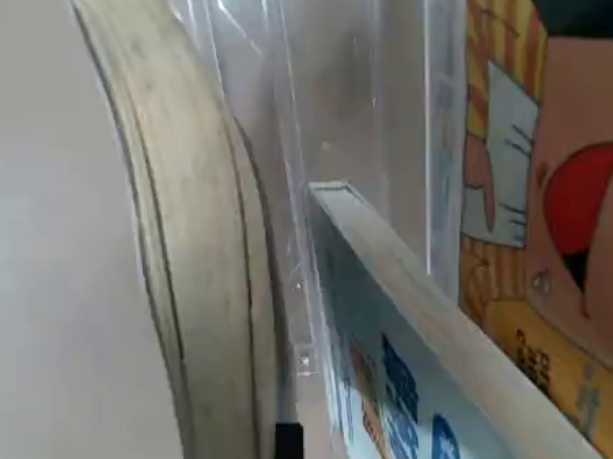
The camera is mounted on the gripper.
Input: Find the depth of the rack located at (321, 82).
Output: 330 millimetres
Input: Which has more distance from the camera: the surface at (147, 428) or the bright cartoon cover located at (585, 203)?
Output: the surface at (147, 428)
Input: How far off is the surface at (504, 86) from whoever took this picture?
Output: 129 millimetres
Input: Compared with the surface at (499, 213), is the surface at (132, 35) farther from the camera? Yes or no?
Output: no
